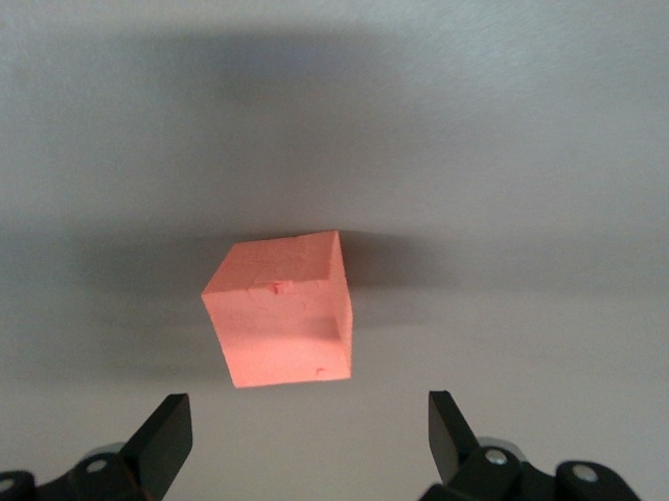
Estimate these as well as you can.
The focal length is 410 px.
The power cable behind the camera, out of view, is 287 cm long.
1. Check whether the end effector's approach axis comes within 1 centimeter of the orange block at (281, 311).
Nope.
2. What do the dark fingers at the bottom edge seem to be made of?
Probably black plastic or metal
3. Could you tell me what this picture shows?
A salmon-coloured block sits on a plain grey surface, with two black gripper fingers reaching in from the bottom corners.
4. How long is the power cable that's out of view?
The power cable is 287 cm long.
